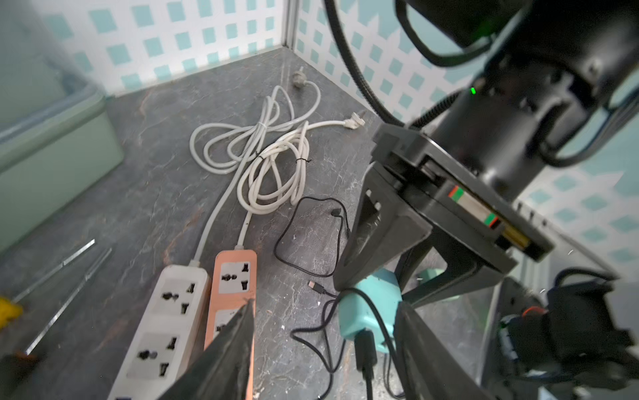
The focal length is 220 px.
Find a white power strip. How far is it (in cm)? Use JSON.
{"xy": [158, 354], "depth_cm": 21.2}
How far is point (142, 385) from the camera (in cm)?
19.9
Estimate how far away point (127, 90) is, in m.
0.441
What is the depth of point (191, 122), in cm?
41.1
